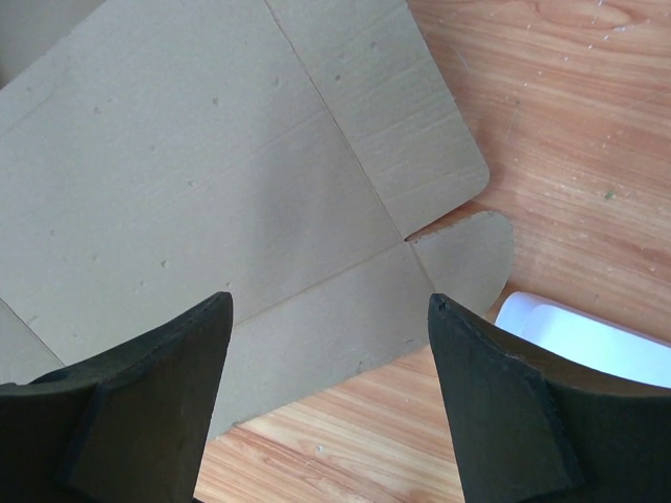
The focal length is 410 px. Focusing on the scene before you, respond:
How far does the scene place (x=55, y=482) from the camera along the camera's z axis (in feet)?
0.199

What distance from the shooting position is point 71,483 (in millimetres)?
64

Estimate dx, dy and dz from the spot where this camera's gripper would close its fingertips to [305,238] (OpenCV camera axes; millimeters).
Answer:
(-10, -26, 94)

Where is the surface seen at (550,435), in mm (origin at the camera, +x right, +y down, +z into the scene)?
(36, 31, 66)

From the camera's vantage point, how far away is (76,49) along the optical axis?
206 millimetres

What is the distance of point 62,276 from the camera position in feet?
0.848

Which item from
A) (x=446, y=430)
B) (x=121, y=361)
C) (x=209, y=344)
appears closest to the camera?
(x=121, y=361)

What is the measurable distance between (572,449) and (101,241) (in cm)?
25.9

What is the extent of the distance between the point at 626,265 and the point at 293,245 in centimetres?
18.0

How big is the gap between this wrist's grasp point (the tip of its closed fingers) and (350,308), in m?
0.100

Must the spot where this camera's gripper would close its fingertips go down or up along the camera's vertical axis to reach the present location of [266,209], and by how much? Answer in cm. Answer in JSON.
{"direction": "up", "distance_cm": 4.2}

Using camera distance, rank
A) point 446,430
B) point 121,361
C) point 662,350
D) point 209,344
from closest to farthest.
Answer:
point 121,361 < point 209,344 < point 662,350 < point 446,430

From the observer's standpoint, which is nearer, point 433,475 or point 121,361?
point 121,361

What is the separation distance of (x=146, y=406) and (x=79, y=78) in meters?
0.200

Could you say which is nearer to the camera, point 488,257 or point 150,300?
point 488,257

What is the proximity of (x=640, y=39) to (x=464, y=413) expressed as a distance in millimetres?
206

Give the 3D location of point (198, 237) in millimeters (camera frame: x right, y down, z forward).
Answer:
(-80, -7, 242)

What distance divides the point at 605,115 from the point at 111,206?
0.273m

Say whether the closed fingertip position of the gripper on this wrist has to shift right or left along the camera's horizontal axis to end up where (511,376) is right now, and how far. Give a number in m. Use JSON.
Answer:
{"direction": "right", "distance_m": 0.042}

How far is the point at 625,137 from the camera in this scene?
0.668 ft

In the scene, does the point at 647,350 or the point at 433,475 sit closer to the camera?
the point at 647,350

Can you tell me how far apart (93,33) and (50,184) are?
9.0 centimetres

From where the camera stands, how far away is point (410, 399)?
24.4 cm

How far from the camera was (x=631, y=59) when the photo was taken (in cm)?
19.9

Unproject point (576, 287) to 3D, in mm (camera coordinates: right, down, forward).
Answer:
(130, 21, 216)

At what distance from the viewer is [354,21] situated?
0.182 metres

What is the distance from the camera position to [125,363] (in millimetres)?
84
